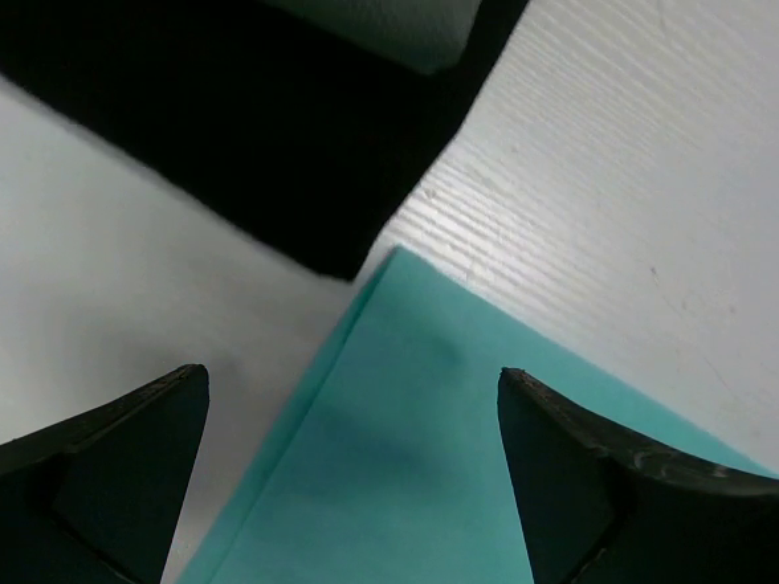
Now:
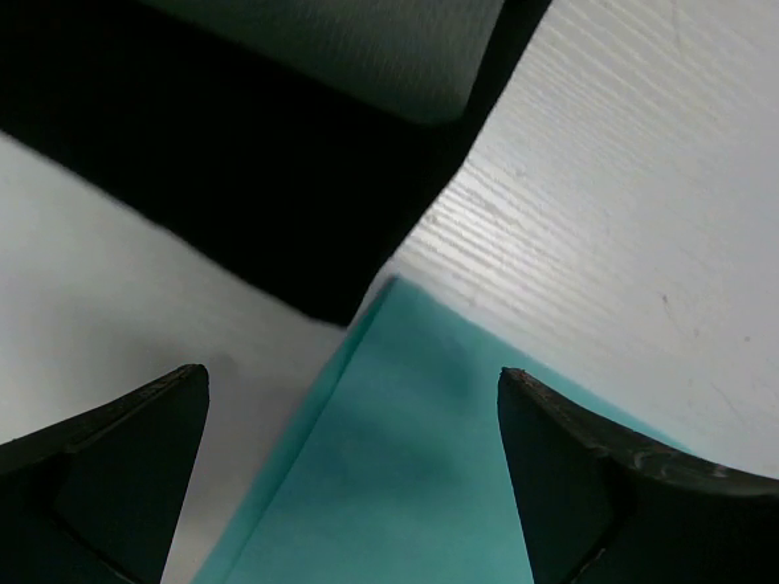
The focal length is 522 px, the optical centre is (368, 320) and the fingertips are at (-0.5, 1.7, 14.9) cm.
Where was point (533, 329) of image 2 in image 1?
[528, 299]
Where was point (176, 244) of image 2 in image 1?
[192, 213]
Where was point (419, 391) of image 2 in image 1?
[418, 359]
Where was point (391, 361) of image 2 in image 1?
[392, 330]
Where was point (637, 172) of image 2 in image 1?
[627, 150]
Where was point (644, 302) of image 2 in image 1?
[634, 274]
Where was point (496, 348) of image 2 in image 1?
[493, 318]
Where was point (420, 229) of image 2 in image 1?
[420, 202]
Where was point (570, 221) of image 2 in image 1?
[563, 196]
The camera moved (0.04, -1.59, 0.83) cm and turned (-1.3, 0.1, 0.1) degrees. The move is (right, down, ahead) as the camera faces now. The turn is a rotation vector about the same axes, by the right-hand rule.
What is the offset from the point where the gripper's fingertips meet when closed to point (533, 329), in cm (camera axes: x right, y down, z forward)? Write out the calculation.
Same point in image 1: (528, 299)
Lens distortion: small
Without the rotation = (528, 299) rotated by (1.3, -0.1, -0.1) degrees = (527, 287)
Parallax in y = 287 - 329 = -42 px
Pixels from centre = 287 - 320 = -33 px
Depth = (focal length · move down - pixels from centre · move ahead) / parallax = (522 · (-1.59) - (-33) · 0.83) / (-42) = (-829.98 - (-27.39)) / (-42) = -802.59 / (-42) = 19.1 cm
Right of the camera = (x - centre x) · depth / focal length = (533 - 368) · 19.1 / 522 = 6.0 cm
Down from the camera = (y - centre y) · depth / focal length = (329 - 320) · 19.1 / 522 = 0.3 cm
From the fingertips = (right, down, depth) - fingertips = (6.0, 0.3, 19.1) - (-0.5, 1.7, 14.9) = (6.5, -1.4, 4.2) cm
Is that point where the fingertips would close? no
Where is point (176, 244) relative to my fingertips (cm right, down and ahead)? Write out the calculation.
Same point in image 1: (192, 213)
Lens distortion: small
Without the rotation = (192, 213) rotated by (1.3, -0.1, -0.1) degrees = (190, 201)
Parallax in y = 201 - 244 = -43 px
Pixels from centre = 201 - 320 = -119 px
Depth = (focal length · move down - pixels from centre · move ahead) / parallax = (522 · (-1.59) - (-119) · 0.83) / (-43) = (-829.98 - (-98.77)) / (-43) = -731.21 / (-43) = 17.0 cm
Right of the camera = (x - centre x) · depth / focal length = (176 - 368) · 17.0 / 522 = -6.3 cm
Down from the camera = (y - centre y) · depth / focal length = (244 - 320) · 17.0 / 522 = -2.5 cm
From the fingertips = (right, down, depth) - fingertips = (-6.3, -2.5, 17.0) - (-0.5, 1.7, 14.9) = (-5.8, -4.2, 2.1) cm
Is that point where the fingertips would close? no
